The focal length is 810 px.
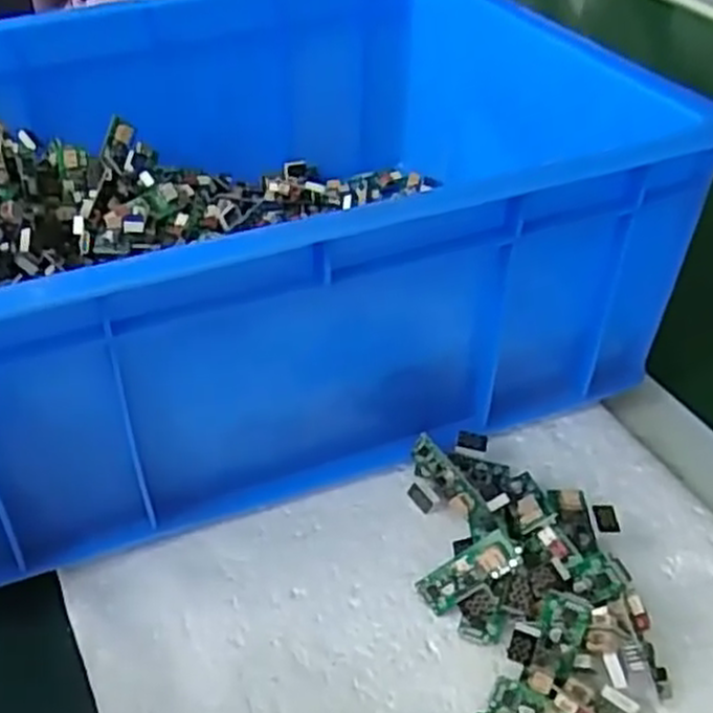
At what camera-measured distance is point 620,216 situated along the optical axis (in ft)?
1.03

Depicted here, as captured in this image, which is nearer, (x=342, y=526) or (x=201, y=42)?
(x=342, y=526)

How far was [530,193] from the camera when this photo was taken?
0.29 metres

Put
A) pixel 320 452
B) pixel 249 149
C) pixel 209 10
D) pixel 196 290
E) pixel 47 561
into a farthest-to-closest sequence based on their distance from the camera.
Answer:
pixel 249 149 > pixel 209 10 > pixel 320 452 > pixel 47 561 > pixel 196 290

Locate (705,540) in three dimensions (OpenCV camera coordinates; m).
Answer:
(0.137, 0.073, 0.331)

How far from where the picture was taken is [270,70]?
465 millimetres

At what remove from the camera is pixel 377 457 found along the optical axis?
34.8 centimetres

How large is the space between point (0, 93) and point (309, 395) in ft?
0.82

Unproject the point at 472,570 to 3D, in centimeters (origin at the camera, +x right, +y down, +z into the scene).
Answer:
(4.2, 7.7, 29.4)

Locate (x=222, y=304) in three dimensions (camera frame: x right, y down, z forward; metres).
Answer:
(-0.044, -0.017, 0.262)

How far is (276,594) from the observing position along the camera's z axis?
0.30 m

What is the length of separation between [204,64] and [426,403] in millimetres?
234

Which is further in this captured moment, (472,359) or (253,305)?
(472,359)

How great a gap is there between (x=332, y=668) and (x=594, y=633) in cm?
8.9

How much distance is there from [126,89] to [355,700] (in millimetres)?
336

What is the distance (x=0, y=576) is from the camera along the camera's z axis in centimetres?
29.3

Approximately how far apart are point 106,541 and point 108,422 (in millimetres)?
55

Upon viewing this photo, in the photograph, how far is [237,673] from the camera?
27.6 cm

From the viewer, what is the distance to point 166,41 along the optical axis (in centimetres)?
43.3

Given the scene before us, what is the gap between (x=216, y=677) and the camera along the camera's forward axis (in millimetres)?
275

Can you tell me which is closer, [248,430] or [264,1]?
[248,430]

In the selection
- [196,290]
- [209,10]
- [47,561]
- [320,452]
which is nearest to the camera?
[196,290]
